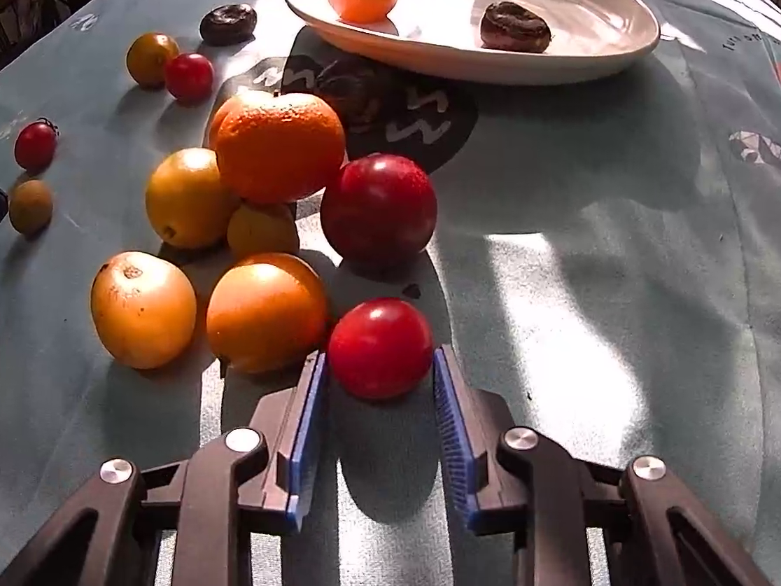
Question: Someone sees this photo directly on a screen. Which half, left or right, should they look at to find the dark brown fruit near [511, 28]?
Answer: right

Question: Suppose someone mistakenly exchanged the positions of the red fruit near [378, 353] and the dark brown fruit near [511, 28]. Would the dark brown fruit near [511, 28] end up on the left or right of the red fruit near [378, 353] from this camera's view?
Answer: left

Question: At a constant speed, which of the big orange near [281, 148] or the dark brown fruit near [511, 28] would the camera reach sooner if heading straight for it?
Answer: the big orange

